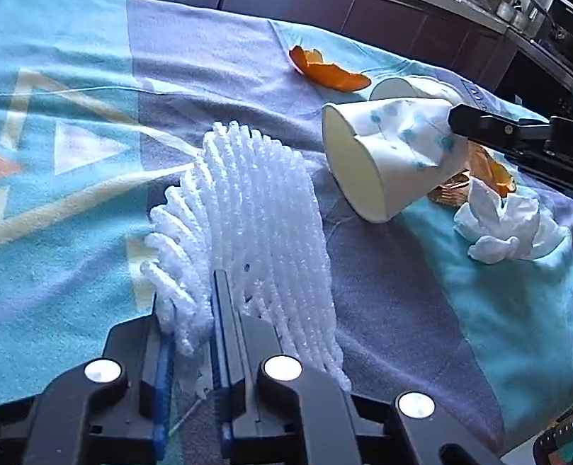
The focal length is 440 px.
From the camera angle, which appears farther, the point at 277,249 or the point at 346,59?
the point at 346,59

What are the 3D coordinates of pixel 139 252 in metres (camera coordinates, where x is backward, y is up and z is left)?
(-0.179, -0.009, 0.062)

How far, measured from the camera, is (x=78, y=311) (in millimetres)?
149

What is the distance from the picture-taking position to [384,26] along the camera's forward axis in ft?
3.20

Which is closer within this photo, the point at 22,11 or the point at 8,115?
the point at 8,115

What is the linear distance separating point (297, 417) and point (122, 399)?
1.28 inches

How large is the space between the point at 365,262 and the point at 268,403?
6.69 inches

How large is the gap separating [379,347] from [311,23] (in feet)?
2.52

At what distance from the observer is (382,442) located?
0.07m

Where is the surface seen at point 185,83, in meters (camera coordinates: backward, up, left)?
(-0.293, 0.106, 0.070)

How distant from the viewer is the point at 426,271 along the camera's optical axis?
0.850ft

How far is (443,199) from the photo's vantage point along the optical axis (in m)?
0.33

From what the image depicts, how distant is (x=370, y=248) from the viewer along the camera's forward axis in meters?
0.25

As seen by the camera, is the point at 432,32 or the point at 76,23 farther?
the point at 432,32

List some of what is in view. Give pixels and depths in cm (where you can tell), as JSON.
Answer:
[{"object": "crumpled tissue", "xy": [508, 229], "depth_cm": 29.0}, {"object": "white foam net sleeve", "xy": [253, 222]}]

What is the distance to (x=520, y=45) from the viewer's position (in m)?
1.45

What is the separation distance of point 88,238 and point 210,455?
10.3 centimetres

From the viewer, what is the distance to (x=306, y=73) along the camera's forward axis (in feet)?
1.25
